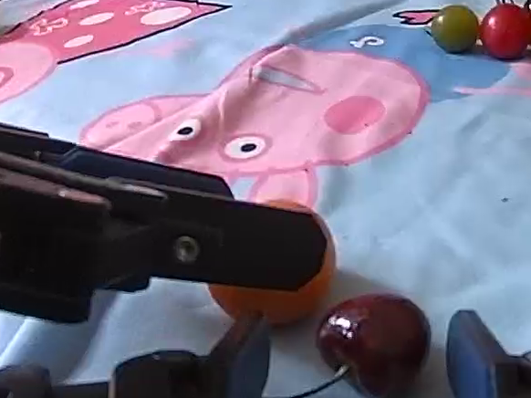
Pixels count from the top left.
Input: If the two vertical halves of the frame changed places, would the green fruit seen at 454,26 be found to the left of the centre line?
Output: Yes.
Input: For the dark cherry seen at 379,336 and the green fruit seen at 454,26 to be equally far from the camera by moving only the dark cherry seen at 379,336, should the dark cherry seen at 379,336 go away from the camera or toward the camera?
Output: Away from the camera.
Input: Which is safer from a crop that removes the bottom part of the photo, the dark cherry seen at 379,336 or the green fruit seen at 454,26?
Output: The green fruit.
Input: In a camera frame with z pointing forward, is the z-offset from the dark cherry seen at 379,336 to the green fruit seen at 454,26 positive or negative?
Output: Positive.
